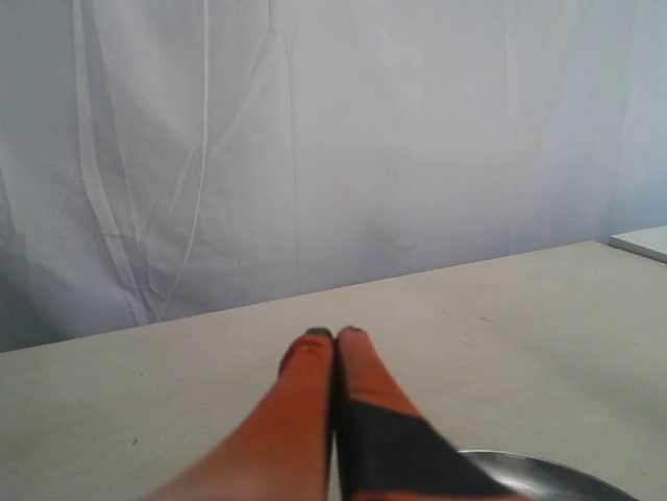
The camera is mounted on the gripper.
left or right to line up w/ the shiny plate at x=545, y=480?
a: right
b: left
a

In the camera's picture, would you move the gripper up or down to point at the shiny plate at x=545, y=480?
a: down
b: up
a

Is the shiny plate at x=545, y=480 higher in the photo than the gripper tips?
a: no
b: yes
a

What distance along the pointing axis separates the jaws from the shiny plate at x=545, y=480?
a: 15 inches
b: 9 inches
b

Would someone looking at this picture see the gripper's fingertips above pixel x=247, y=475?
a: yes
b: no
a

